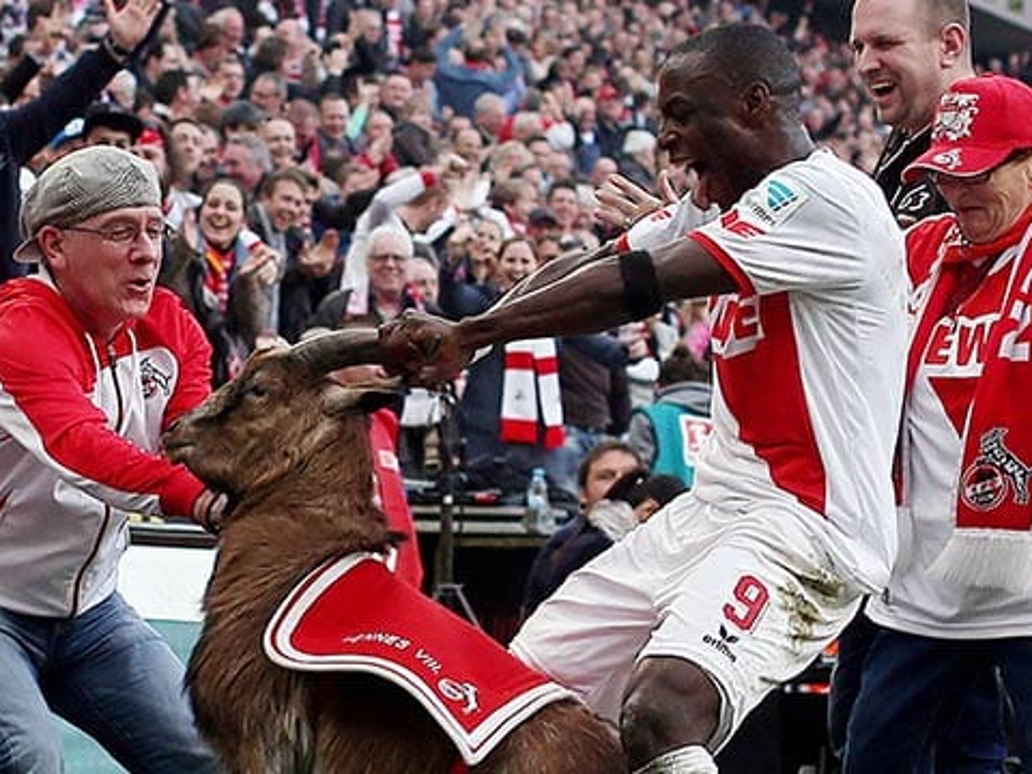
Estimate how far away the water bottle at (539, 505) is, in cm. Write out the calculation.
Opposite edges: (540, 467), (540, 534)
Real size ≈ 33.2 cm
Apparent size = 534 - 467 = 67 px
Focal length ≈ 2480 px
Distance from the camera = focal length * real size / apparent size = 2480 * 33.2 / 67 = 1228.9 cm
